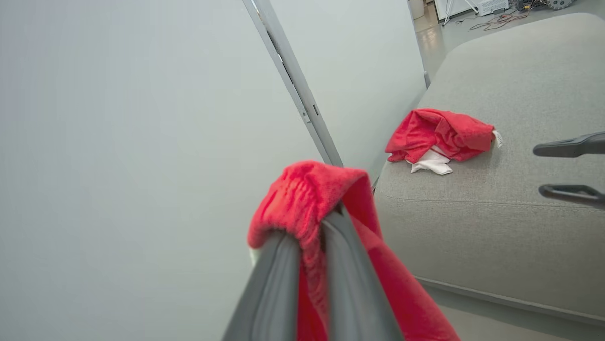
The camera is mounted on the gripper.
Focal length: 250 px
How much distance separates the camera from the surface at x=332, y=68? (in cm)
82.8 cm
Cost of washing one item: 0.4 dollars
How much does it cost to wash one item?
0.4 dollars
Work out how far the surface at x=384, y=17 is from the camera's viewpoint. (in cm)
107.5 cm
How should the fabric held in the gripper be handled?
Hold it firmly without tugging.
From where this photo was taken, how far away is the surface at x=139, y=135? (in cm)
43.5 cm
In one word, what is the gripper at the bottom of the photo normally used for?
Grasping
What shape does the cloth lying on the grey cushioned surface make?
It is an irregular, crumpled heap.
Any idea how far the surface at x=139, y=135 is from the spot at x=294, y=92? (in cm)
42.7 cm
